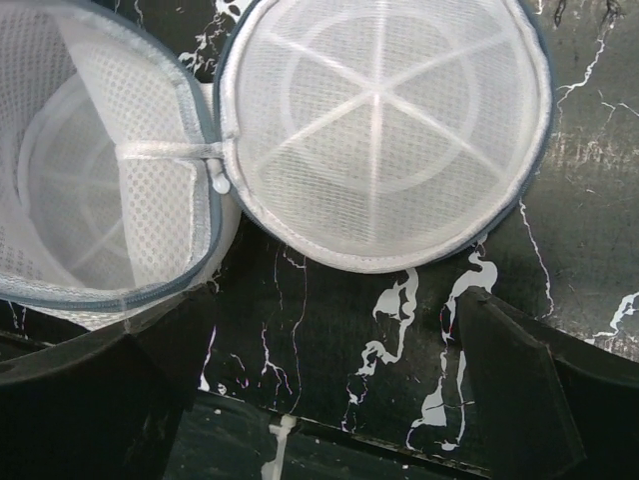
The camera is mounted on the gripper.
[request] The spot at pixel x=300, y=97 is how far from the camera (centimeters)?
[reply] 20.5 centimeters
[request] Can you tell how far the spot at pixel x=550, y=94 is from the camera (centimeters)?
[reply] 18.7 centimeters
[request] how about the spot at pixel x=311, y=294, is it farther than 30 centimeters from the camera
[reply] no
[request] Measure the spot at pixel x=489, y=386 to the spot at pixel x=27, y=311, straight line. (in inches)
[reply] 14.5 inches
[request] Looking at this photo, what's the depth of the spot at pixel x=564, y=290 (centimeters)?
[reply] 19.7 centimeters
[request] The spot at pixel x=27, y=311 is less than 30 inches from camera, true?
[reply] yes
